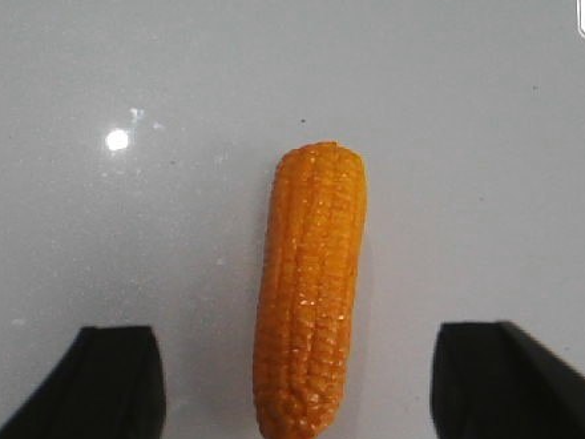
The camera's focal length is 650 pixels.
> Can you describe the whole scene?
An orange-yellow ear of corn, possibly a toy, lies on a smooth grey surface with a bright spot of reflected light. Two dark, blurry gripper fingers show at the bottom of the view, one on each side. A small part of something pale is just visible in the top right corner.
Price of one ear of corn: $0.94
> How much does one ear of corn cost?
$0.94
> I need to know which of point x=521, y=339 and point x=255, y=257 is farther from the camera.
point x=255, y=257
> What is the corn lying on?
The corn is lying on a smooth grey surface.
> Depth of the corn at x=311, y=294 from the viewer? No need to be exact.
262 millimetres
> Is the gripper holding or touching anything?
No, the gripper is open and isn't holding anything.
